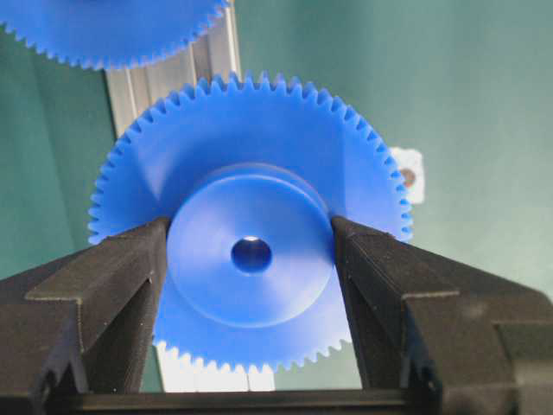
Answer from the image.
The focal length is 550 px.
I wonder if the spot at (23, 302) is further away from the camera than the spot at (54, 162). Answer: no
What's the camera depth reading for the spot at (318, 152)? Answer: approx. 164 millimeters
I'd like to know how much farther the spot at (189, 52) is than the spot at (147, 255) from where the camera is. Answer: approx. 123 millimeters
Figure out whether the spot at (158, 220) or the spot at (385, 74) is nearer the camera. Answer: the spot at (158, 220)
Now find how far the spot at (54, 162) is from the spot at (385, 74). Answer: approx. 187 millimeters
